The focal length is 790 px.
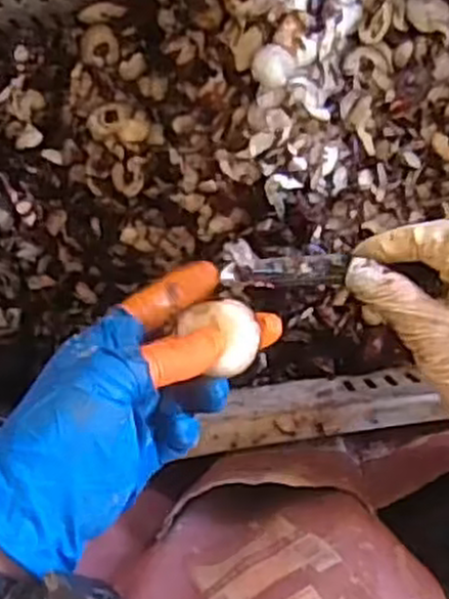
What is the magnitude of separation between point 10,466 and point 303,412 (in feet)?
0.713

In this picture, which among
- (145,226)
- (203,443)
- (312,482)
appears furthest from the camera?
(145,226)

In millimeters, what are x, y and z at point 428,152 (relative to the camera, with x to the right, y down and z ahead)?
(146, -104, 573)

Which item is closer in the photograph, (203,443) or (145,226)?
(203,443)

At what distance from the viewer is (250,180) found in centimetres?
50.7

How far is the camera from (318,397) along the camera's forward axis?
51.4 cm

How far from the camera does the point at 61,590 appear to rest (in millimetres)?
299

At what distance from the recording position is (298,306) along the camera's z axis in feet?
1.818

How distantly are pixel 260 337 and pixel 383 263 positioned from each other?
0.266 feet

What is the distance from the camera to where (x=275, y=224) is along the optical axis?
50.6 centimetres

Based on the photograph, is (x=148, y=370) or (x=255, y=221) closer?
(x=148, y=370)

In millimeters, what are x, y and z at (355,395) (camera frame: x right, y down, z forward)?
(86, 63, 510)

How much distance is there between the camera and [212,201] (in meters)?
0.519

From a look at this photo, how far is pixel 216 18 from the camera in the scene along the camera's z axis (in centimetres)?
49.9

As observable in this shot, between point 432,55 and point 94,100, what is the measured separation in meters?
0.240

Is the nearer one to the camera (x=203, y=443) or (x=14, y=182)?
(x=203, y=443)

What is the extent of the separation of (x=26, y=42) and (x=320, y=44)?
0.712 ft

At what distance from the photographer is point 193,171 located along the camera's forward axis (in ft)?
1.713

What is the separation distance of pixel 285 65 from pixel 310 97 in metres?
0.027

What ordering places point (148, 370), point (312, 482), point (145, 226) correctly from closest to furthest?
point (148, 370)
point (312, 482)
point (145, 226)

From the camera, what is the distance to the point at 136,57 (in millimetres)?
565

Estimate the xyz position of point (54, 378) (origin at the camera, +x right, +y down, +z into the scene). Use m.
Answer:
(-0.072, 0.034, 0.340)

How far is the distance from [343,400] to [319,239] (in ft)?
0.356
